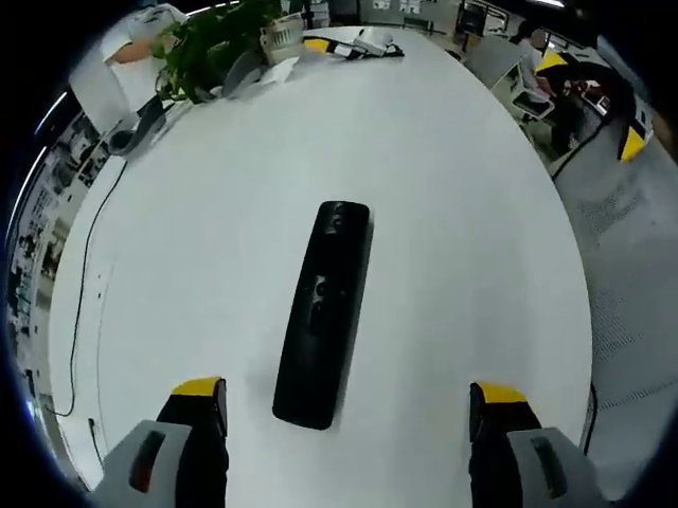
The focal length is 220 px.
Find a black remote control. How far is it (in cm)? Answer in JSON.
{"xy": [323, 306], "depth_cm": 13.0}
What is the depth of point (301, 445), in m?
0.112
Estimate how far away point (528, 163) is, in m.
0.192
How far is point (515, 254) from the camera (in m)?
0.151
